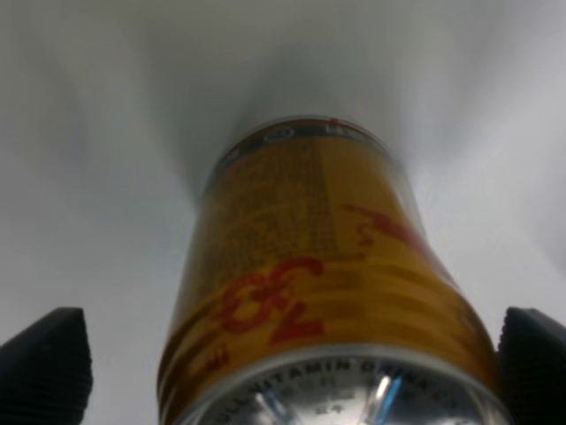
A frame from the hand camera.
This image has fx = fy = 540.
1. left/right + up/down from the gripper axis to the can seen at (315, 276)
I'd say 0.002m right and 0.032m up.
